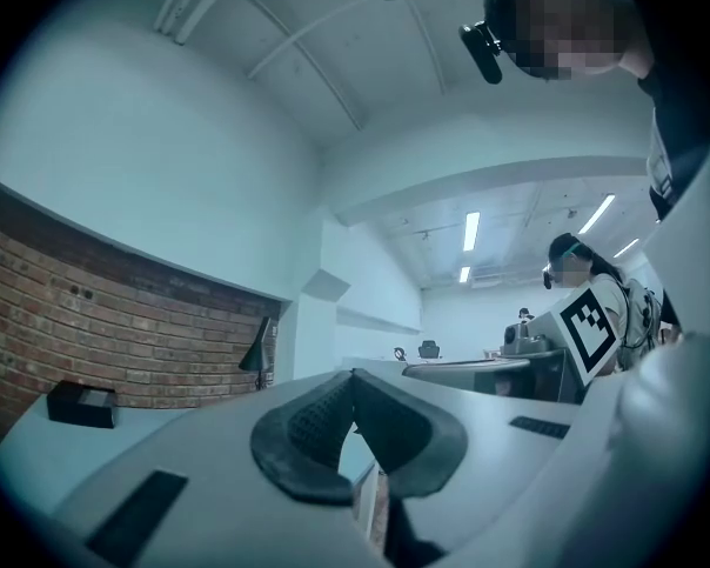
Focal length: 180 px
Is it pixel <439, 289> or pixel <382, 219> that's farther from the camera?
pixel <439, 289>
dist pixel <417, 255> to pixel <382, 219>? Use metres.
1.48 metres
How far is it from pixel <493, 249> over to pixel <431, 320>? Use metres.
2.66 metres
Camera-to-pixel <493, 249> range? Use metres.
3.53 metres
